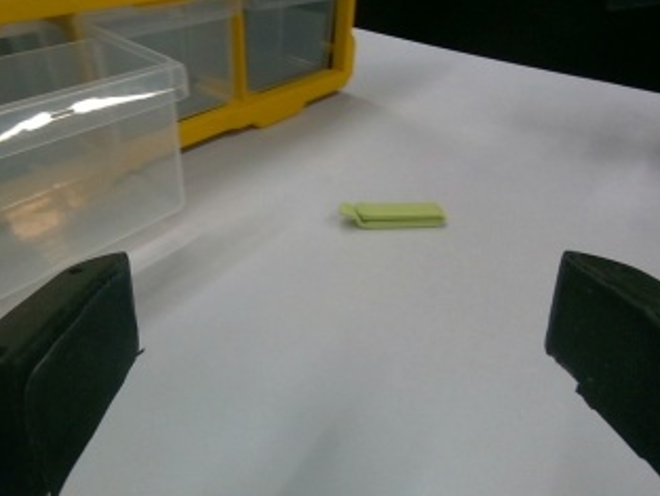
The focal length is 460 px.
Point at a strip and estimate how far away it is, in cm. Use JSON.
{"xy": [395, 214], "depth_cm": 28.0}
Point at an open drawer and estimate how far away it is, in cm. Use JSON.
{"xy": [13, 169], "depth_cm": 17.9}
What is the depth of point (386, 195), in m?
0.31
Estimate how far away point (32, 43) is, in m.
0.24
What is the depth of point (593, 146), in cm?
37.9
